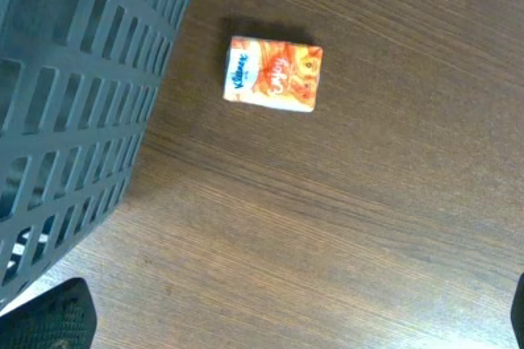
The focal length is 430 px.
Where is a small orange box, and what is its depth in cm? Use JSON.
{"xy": [271, 66], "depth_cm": 34.5}
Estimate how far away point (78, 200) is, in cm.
23.9
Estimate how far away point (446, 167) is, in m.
0.38
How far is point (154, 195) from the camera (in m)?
0.38
